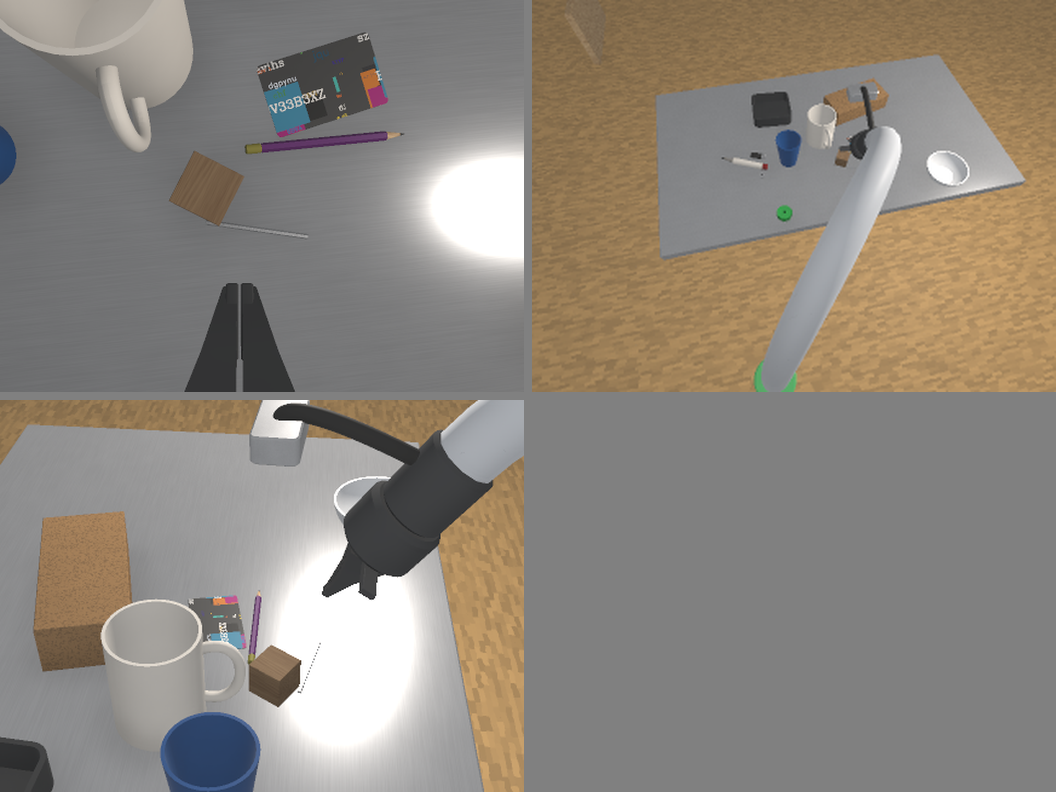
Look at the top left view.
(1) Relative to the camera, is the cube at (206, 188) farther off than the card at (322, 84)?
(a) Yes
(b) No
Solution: b
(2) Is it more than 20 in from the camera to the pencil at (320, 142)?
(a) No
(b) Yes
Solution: a
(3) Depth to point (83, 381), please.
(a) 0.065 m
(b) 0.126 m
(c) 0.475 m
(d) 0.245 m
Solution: d
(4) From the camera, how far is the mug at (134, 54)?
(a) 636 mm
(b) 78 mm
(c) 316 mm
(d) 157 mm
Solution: d
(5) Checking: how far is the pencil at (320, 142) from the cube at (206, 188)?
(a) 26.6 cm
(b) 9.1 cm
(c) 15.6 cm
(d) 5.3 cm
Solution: b
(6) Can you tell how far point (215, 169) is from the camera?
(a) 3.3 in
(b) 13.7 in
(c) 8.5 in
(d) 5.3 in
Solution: c
